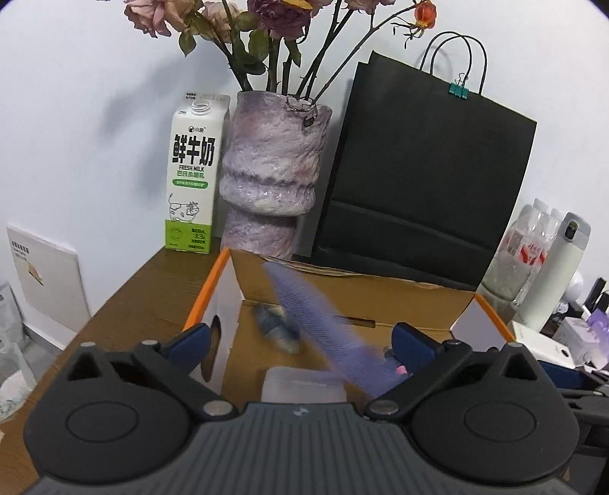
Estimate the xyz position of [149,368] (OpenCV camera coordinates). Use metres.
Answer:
(-0.047, 0.035, 0.074)

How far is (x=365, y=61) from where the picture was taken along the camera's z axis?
356 millimetres

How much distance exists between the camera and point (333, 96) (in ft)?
1.281

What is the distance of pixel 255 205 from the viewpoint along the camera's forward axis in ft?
1.121

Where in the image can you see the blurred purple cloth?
(324, 328)

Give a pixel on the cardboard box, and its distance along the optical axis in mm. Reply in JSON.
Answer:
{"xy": [354, 293], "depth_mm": 333}

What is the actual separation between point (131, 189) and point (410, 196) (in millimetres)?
508

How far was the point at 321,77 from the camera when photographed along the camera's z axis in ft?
1.233

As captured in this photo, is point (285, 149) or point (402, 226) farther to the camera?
point (402, 226)

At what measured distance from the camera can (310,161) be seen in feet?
1.128

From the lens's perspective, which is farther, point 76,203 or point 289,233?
point 76,203

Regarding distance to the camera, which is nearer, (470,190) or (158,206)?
(470,190)

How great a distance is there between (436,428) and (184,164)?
395 mm

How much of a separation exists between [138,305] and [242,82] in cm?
29.5

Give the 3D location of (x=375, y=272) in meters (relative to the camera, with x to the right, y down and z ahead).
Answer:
(0.101, 0.024, 0.387)

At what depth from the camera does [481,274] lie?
0.365 meters

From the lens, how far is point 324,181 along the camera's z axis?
1.356 feet

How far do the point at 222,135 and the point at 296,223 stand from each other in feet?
0.545

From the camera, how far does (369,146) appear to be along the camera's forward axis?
0.325m
